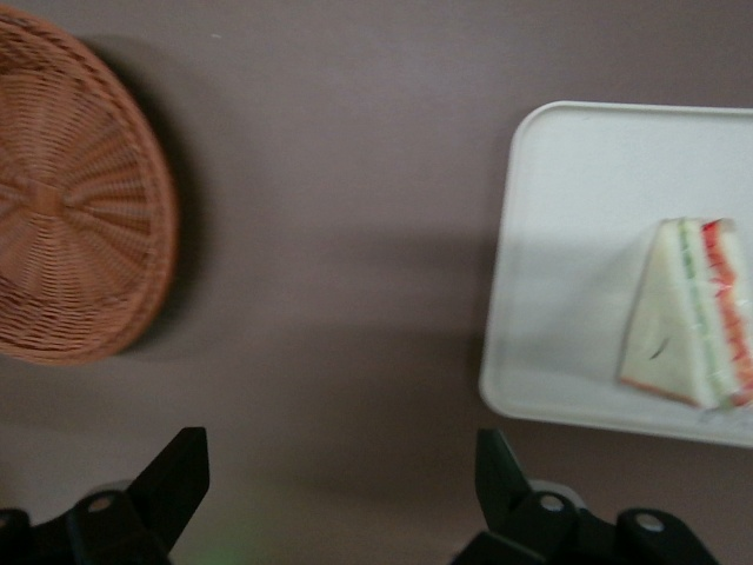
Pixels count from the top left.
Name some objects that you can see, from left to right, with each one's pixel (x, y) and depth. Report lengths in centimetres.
brown wicker basket: [88, 223]; 41.3 cm
white plastic tray: [588, 187]; 35.2 cm
wrapped triangle sandwich: [688, 336]; 34.5 cm

